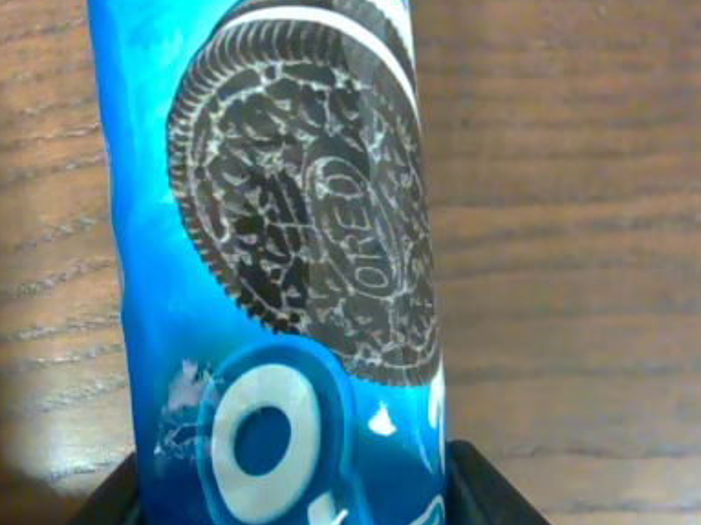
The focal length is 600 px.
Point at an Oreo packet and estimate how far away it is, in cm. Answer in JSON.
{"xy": [253, 46], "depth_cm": 6.4}
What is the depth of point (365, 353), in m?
0.07
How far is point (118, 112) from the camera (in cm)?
6.8
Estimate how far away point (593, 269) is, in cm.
10.6
